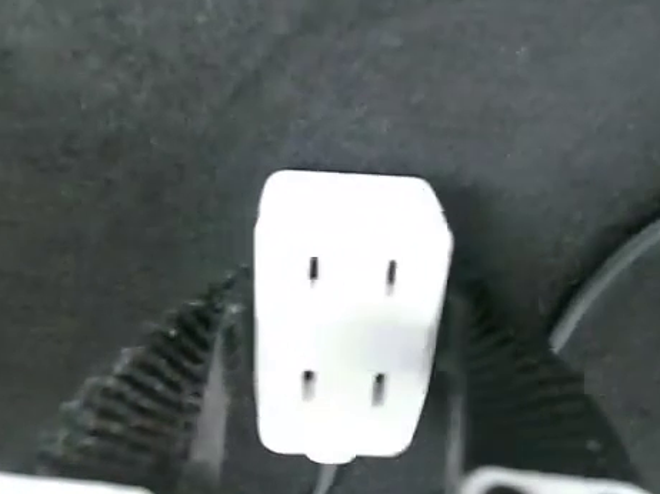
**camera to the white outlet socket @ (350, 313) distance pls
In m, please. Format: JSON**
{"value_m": 0.108}

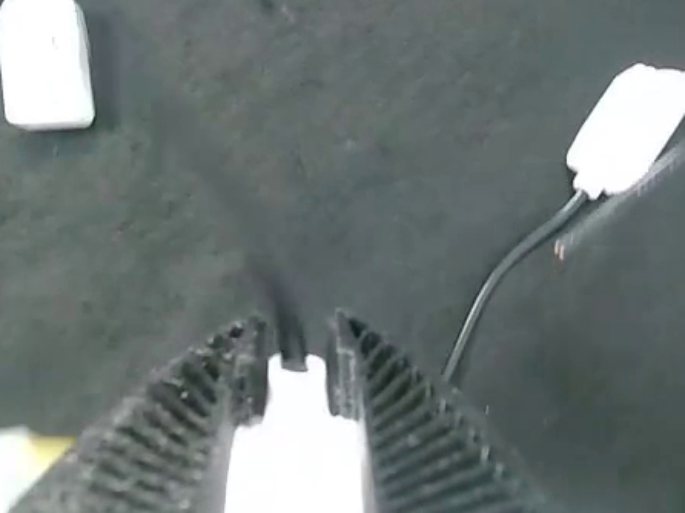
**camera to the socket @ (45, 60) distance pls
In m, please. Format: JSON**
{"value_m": 0.273}

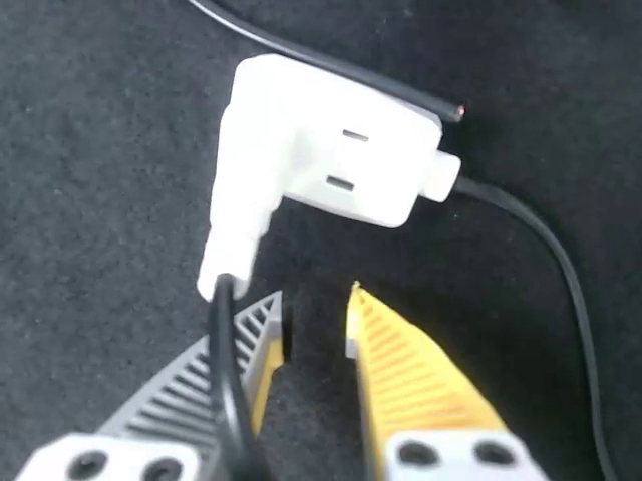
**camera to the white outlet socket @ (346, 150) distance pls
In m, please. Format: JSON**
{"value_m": 0.110}

